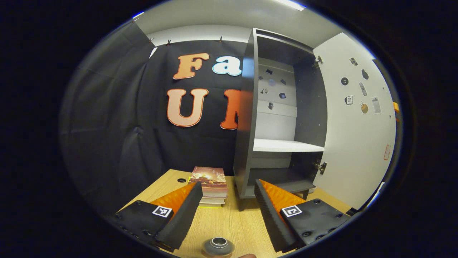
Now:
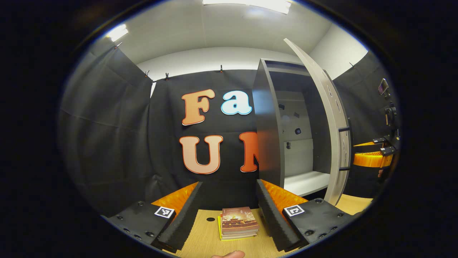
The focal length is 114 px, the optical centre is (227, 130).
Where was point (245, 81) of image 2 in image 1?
[240, 50]
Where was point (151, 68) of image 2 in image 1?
[157, 36]
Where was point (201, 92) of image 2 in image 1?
[197, 54]
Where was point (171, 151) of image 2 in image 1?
[157, 102]
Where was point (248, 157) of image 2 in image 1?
[229, 113]
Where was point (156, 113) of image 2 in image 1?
[151, 69]
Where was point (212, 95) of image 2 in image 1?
[207, 57]
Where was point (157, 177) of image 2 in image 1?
[139, 130]
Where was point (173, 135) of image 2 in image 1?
[162, 88]
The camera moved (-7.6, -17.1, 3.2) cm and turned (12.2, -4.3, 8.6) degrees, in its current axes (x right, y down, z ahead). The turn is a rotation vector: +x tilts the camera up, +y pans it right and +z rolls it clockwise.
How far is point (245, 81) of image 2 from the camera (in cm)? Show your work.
Same point in image 1: (240, 50)
Lens distortion: too large to triangulate
Estimated depth ≈ 92.5 cm
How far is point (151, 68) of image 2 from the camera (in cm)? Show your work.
Same point in image 1: (157, 36)
Lens distortion: too large to triangulate
Estimated depth ≈ 164.8 cm
